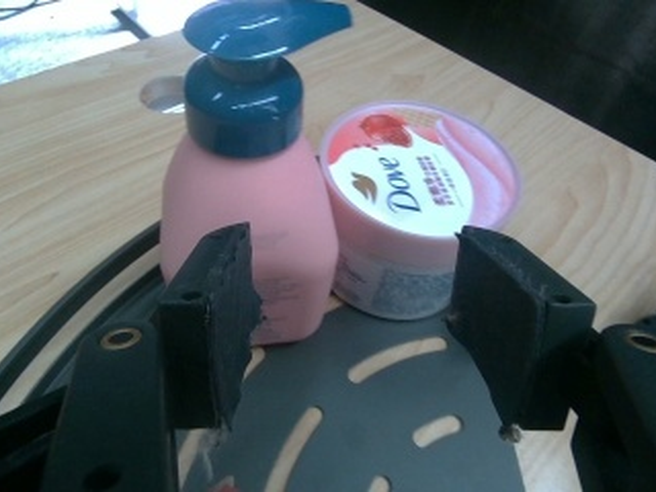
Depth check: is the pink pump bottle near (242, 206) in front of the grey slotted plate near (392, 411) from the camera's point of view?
Yep

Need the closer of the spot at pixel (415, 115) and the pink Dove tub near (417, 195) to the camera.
The pink Dove tub near (417, 195)

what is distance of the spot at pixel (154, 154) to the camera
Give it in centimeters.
30.0 centimeters

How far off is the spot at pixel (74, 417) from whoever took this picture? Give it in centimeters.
5.4 centimeters

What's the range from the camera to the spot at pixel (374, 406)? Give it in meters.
0.209 meters

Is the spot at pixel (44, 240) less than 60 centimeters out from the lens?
Yep

